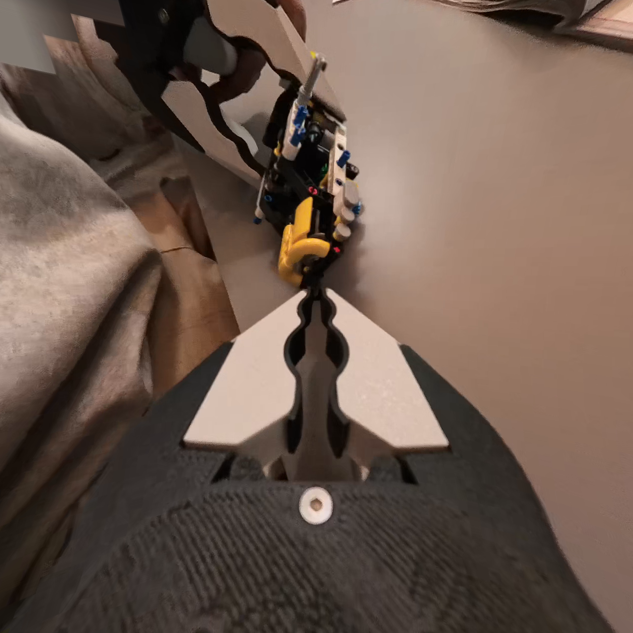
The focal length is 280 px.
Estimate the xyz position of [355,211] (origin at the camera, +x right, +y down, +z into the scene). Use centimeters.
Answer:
(2.3, -6.2, 16.1)

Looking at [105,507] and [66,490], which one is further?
[66,490]

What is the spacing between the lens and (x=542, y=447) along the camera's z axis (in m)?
0.12

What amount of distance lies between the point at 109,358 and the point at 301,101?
0.20 m

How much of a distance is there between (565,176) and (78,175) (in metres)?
0.33

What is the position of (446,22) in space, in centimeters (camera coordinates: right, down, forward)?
(11.6, -26.3, 24.4)

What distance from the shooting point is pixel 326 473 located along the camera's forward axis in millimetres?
140

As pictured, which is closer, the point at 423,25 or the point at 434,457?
the point at 434,457

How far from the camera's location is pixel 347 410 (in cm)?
7.2

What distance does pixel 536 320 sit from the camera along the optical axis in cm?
13.8

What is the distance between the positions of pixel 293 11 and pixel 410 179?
136mm

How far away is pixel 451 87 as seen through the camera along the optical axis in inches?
8.42

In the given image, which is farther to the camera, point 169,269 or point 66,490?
point 169,269

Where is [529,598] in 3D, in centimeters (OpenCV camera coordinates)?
(3.1, 4.1, 4.0)

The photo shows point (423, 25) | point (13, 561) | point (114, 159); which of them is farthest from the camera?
point (114, 159)

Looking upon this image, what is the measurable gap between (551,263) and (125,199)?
42.3 centimetres

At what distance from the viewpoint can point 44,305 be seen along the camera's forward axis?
15.5 cm

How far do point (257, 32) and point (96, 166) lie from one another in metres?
0.29

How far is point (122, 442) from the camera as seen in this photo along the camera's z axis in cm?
6.4

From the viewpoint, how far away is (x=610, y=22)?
0.19 meters

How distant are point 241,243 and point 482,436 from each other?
20.2 cm

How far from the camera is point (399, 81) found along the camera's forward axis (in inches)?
9.20

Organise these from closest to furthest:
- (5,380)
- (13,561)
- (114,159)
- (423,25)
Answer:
(5,380) < (13,561) < (423,25) < (114,159)
